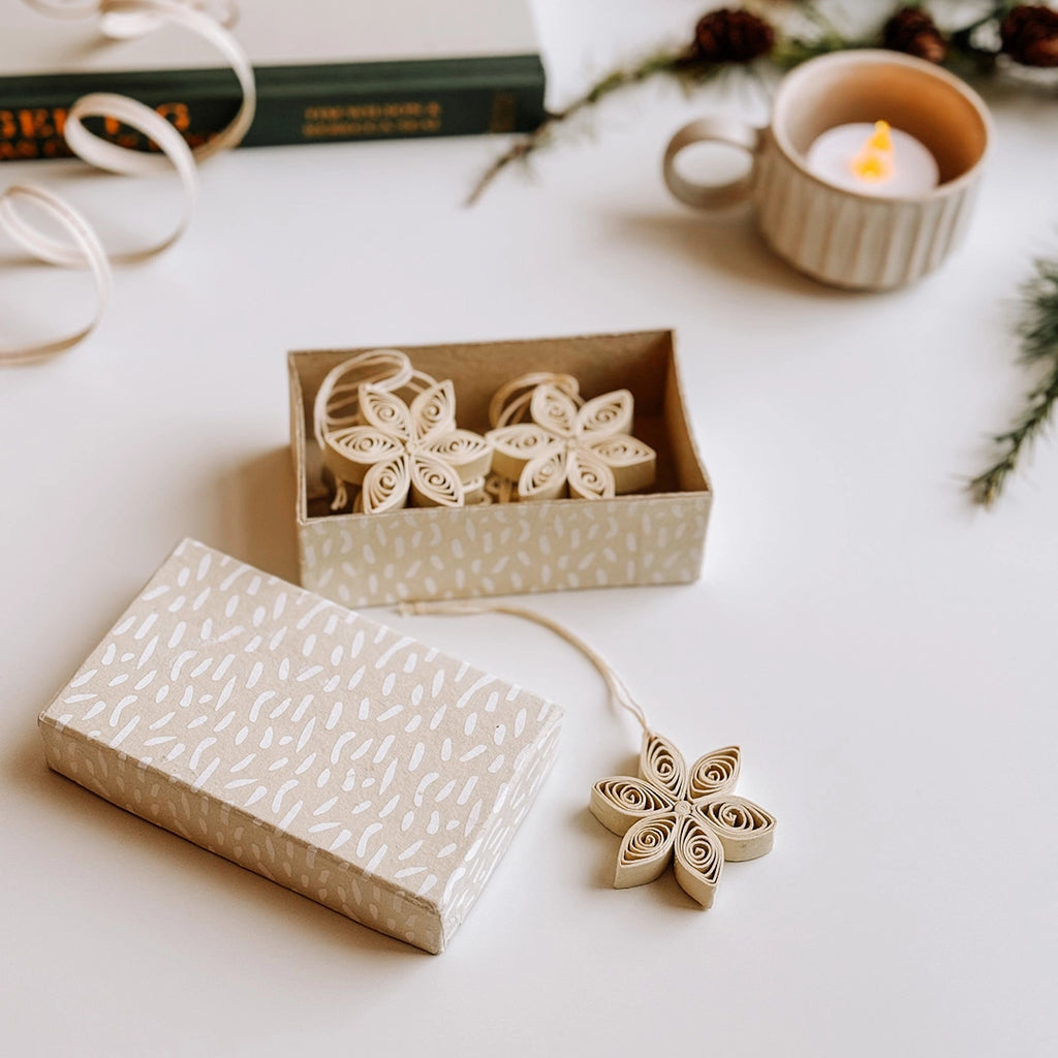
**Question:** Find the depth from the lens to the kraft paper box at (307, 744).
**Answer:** Around 510 mm.

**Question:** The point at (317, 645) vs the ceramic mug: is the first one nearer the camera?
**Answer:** Yep.

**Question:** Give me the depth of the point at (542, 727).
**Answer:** Around 514 mm.

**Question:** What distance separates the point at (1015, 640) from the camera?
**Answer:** Around 559 mm.

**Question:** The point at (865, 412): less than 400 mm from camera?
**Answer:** Nope.

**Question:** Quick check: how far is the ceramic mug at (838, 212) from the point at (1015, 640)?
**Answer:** Around 131 mm.

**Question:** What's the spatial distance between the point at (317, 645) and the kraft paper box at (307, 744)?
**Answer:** Around 27 mm.

